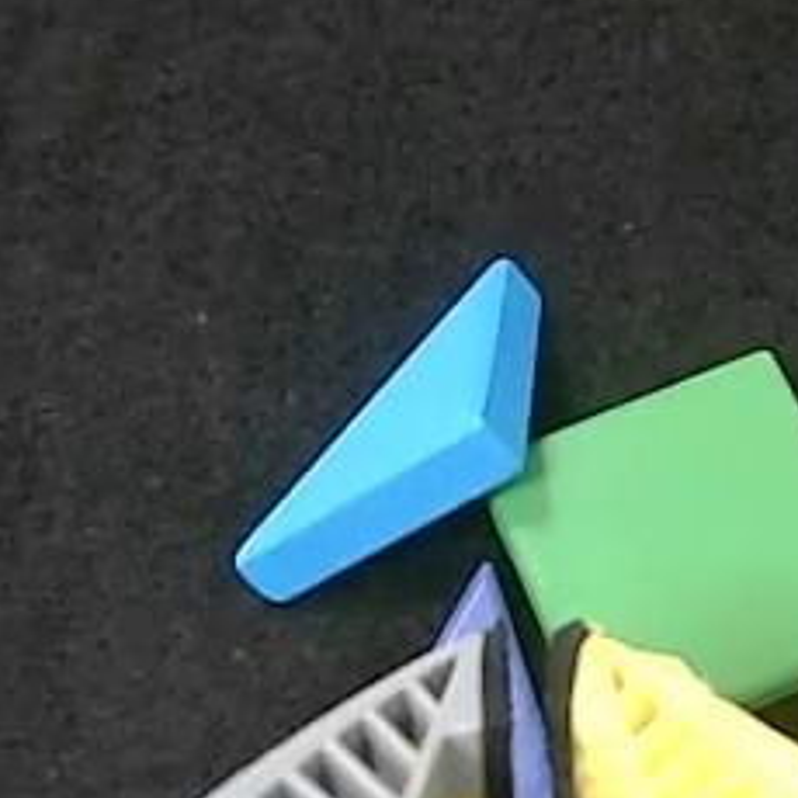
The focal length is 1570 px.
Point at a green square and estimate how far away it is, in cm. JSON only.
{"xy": [681, 522], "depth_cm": 16.8}
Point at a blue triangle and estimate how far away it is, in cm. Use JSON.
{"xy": [435, 442], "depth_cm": 16.2}
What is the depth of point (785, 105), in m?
0.201
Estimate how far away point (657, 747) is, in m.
0.118
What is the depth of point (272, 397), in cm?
18.5
